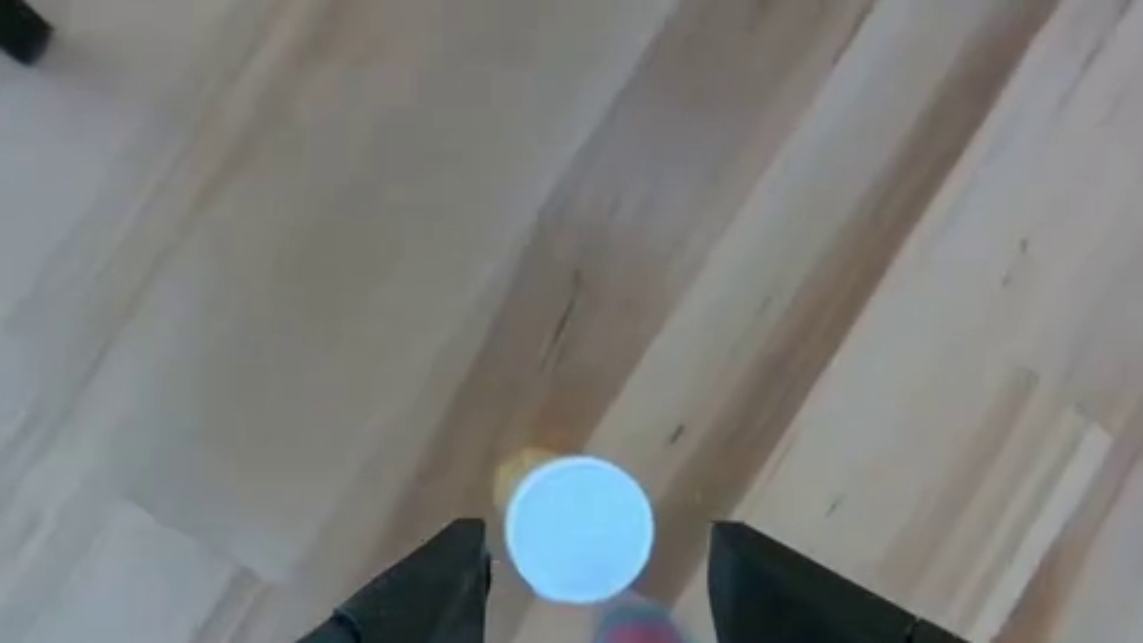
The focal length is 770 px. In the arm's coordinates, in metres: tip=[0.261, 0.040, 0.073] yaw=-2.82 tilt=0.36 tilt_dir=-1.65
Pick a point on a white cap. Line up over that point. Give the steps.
White cap: pixel (576, 512)
Going straight down, the gripper lands at: (582, 534)
Gap right in the image ~ -0.001 m
Gap up in the image ~ 0.003 m
Image right, in the arm's axes = (cos(yaw), sin(yaw)) = (cos(-2.82), sin(-2.82)) = (-0.949, -0.316)
Image up, in the arm's axes = (-sin(yaw), cos(yaw)) = (0.316, -0.949)
Move = gap right * image right + gap up * image up = -0.001 * (-0.949, -0.316) + 0.003 * (0.316, -0.949) = (0.002, -0.003) m
Goal = tip + move = (0.261, 0.040) + (0.002, -0.003) = (0.263, 0.037) m
Length of the move = sqrt(0.002**2 + (-0.003)**2) = 0.004 m
Already lined up (within 0.02 m)? 0.004 < 0.02, so yes
